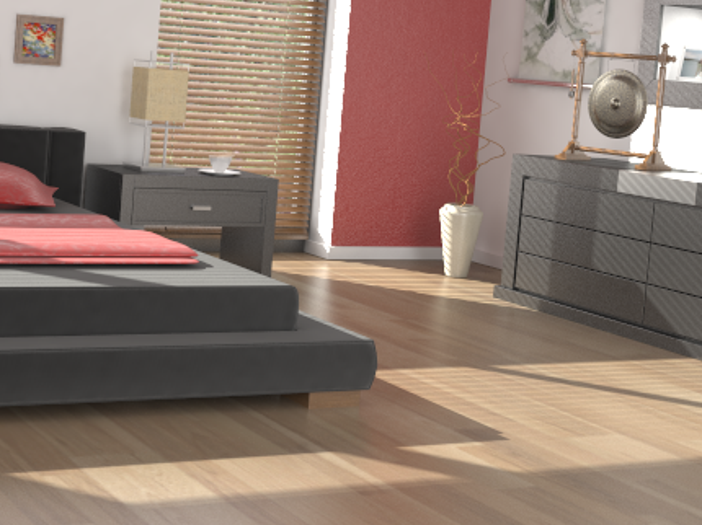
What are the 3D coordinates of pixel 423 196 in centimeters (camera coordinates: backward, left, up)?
(-707, -35, 32)

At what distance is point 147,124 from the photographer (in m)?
5.92

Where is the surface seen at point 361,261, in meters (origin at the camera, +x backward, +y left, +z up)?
(-6.85, -0.05, 0.01)

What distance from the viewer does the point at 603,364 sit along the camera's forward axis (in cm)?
490

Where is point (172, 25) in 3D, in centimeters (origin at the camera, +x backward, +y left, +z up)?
(-649, 81, 108)

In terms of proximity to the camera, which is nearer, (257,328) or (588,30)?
(257,328)

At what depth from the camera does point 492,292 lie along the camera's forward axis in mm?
6251

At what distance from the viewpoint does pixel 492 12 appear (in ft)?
23.2

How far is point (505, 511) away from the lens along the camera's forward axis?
125 inches

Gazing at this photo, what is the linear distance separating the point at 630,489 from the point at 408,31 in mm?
3810

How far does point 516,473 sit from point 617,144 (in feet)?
10.2

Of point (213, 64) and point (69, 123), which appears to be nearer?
point (69, 123)

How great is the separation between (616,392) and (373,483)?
4.66 ft

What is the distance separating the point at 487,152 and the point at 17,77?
7.95 ft

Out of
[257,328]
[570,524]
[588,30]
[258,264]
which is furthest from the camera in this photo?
[588,30]

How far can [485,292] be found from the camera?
246 inches

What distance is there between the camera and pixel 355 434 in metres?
3.70

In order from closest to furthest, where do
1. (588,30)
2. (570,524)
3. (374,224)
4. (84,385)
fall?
(570,524) → (84,385) → (588,30) → (374,224)

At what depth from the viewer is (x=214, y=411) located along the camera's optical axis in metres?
3.79

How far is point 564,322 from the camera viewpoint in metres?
5.67

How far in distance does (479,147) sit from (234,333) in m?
3.51

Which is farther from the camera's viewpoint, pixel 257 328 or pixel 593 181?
pixel 593 181

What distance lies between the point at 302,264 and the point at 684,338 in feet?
6.38
